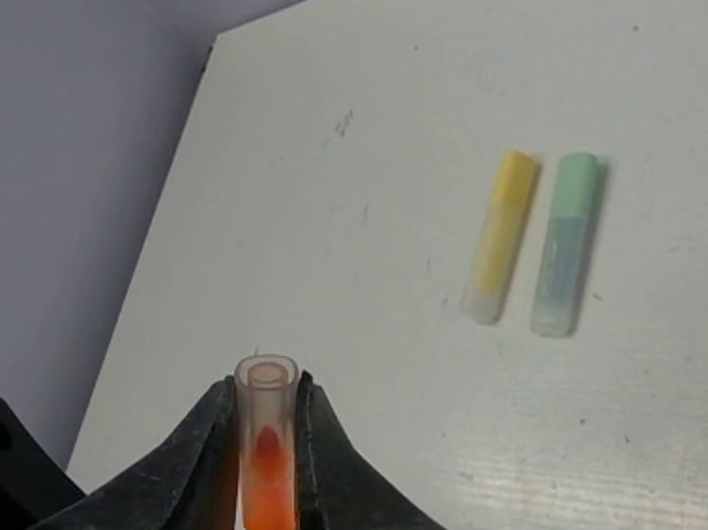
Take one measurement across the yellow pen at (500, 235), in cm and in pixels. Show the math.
Actual size ≈ 11.6 cm
Endpoints: (478, 320), (523, 154)
Size in the image = √((523 − 478)² + (320 − 154)²) = 172 px
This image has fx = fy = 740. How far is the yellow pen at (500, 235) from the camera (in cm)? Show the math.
Depth = focal length × actual size / size in the image = 740 × 11.6 / 172 = 49.9 cm
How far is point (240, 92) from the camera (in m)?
0.782
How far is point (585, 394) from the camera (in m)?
0.416
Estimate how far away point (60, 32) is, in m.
0.783
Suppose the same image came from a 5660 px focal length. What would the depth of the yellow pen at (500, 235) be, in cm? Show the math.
Depth = focal length × actual size / size in the image = 5660 × 11.6 / 172 = 381.7 cm
